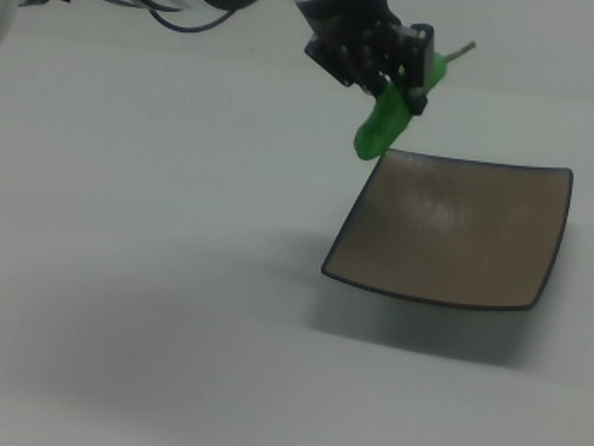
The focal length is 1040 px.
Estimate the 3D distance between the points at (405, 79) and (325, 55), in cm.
8.3
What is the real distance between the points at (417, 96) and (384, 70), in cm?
4.8
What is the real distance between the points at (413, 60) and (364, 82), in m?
0.075
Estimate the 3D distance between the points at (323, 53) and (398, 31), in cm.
9.2
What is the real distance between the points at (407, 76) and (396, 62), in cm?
1.7
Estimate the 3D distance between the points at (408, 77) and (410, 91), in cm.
2.0
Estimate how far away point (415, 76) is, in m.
0.945
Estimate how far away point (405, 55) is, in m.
0.964
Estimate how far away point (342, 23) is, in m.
0.899
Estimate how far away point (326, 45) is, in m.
0.983
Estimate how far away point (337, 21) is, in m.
0.898
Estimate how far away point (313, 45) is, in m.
0.986
